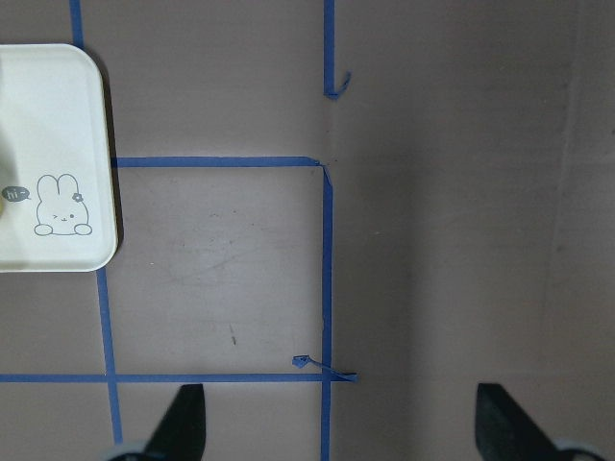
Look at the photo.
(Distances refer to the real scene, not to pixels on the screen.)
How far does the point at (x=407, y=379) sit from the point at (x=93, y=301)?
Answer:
Close to 0.356 m.
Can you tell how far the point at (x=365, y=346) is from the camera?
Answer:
0.493 m or so.
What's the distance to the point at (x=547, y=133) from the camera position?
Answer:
I'd say 0.446 m.
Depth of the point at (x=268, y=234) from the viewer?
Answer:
0.466 m or so.
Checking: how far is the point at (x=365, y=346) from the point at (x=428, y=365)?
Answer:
Around 0.074 m, point to point.
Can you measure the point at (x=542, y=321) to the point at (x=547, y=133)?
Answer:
Around 0.202 m, point to point.
